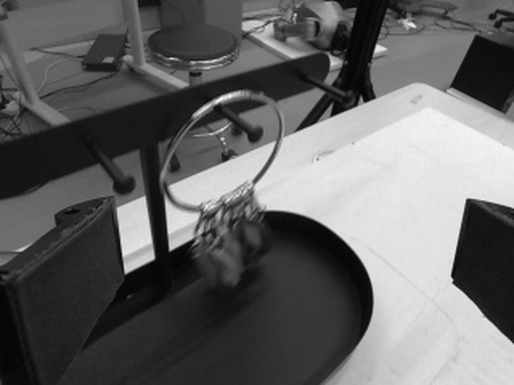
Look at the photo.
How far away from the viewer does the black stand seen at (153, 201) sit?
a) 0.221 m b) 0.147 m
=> a
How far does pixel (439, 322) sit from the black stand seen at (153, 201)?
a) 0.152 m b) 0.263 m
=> b
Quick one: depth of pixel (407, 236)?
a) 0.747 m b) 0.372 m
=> b
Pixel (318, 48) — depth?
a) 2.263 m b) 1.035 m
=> a
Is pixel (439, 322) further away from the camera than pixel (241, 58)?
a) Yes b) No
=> b
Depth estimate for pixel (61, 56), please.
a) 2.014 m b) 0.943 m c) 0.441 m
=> a
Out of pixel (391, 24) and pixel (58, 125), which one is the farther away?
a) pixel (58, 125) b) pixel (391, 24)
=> b
